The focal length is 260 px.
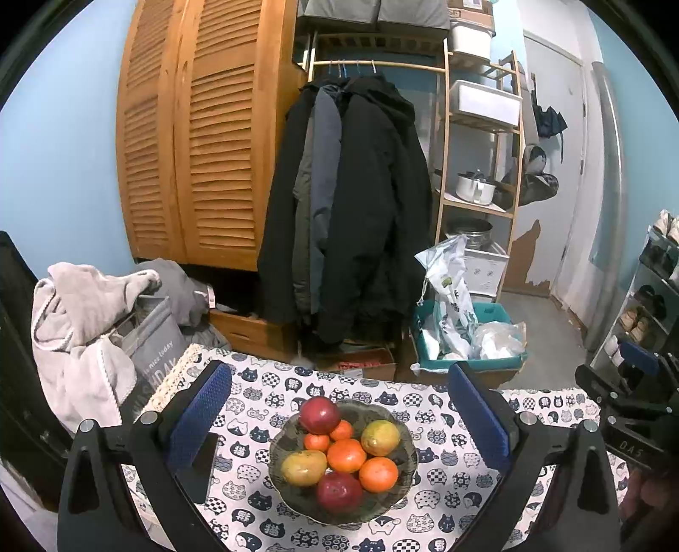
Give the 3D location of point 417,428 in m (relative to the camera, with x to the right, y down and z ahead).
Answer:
(0.149, 0.264, 0.419)

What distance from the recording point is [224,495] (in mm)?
299

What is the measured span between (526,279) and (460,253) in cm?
137.3

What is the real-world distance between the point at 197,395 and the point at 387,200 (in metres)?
0.629

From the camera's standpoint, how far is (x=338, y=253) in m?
0.626

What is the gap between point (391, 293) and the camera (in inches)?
29.86

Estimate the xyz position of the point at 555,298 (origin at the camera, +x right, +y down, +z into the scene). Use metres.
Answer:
(1.723, 0.093, 1.528)

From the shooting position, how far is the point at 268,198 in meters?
0.699

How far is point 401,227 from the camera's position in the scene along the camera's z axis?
0.665m

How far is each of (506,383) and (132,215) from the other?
1.811 m

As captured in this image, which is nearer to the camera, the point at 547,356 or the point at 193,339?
the point at 193,339

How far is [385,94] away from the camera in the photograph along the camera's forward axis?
21.61 inches

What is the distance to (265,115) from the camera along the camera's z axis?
0.582m

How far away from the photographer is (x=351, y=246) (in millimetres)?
617

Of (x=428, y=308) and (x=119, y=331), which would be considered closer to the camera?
(x=119, y=331)

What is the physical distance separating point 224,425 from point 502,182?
3.921 feet

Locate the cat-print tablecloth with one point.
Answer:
(446, 522)

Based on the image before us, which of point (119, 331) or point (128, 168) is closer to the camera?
point (119, 331)
